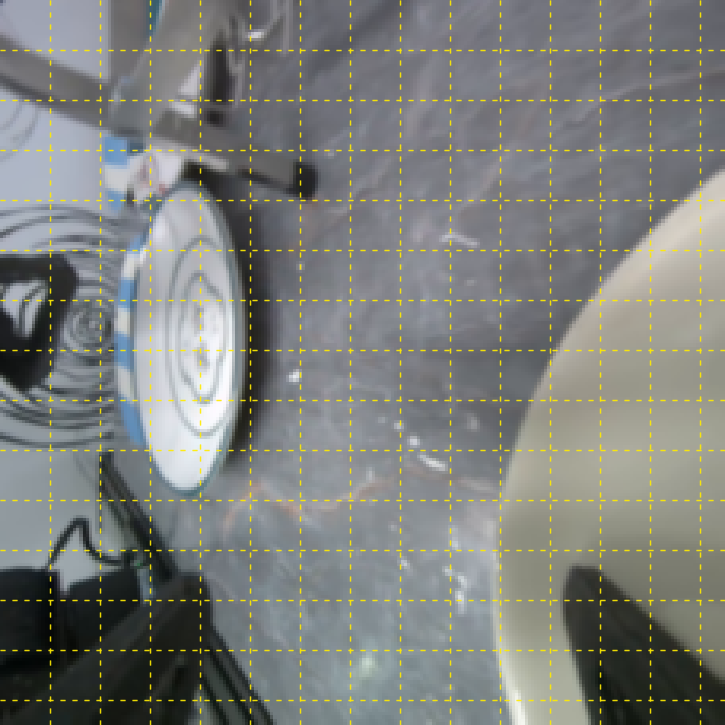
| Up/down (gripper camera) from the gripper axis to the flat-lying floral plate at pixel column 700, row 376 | up |
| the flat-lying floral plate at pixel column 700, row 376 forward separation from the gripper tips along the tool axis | 0.3 in |
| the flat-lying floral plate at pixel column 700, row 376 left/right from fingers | right by 2.5 in |
